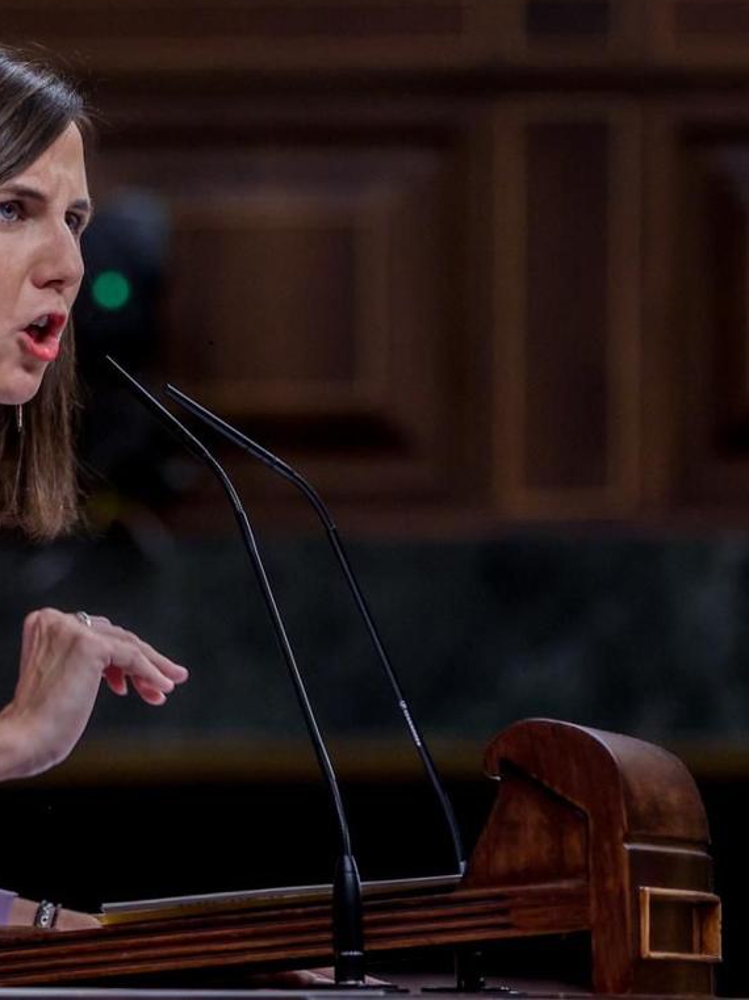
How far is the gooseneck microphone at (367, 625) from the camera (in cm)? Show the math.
Edge pixels: (167, 384), (463, 872)
True size across the view: about 36.2 cm
Apparent size = sqrt((463 - 167)^2 + (872 - 384)^2) = 571 px
Focal length: about 12760 px
Distance = focal length * true size / apparent size = 12760 * 36.2 / 571 = 809.0 cm
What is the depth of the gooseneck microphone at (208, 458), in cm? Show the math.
Edge pixels: (145, 389), (363, 984)
True size across the view: about 39.0 cm
Apparent size = sqrt((363 - 145)^2 + (984 - 389)^2) = 634 px
Distance = focal length * true size / apparent size = 12760 * 39.0 / 634 = 784.9 cm
